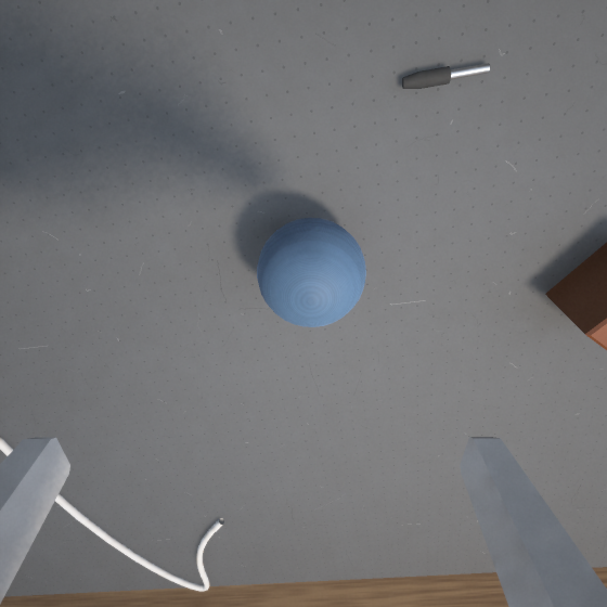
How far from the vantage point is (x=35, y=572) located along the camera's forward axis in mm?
452

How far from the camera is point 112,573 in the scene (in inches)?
17.68

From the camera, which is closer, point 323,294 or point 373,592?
point 323,294

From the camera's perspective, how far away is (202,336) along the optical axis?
0.865ft

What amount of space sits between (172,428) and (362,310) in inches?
7.25

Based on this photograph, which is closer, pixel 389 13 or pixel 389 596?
pixel 389 13

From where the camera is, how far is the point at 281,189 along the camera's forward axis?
0.21 metres

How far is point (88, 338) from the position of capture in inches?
10.50

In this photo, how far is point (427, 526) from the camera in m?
0.38

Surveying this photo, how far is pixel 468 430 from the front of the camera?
1.009 ft

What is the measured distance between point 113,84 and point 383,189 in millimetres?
142

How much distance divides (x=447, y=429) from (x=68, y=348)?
11.34 inches

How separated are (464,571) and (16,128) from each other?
55.2 cm

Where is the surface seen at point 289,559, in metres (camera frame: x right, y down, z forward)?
(-0.015, 0.279, 0.423)

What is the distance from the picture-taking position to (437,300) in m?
0.24

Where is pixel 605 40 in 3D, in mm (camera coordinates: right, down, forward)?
(133, -116, 172)

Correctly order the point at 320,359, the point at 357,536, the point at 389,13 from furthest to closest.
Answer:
the point at 357,536, the point at 320,359, the point at 389,13
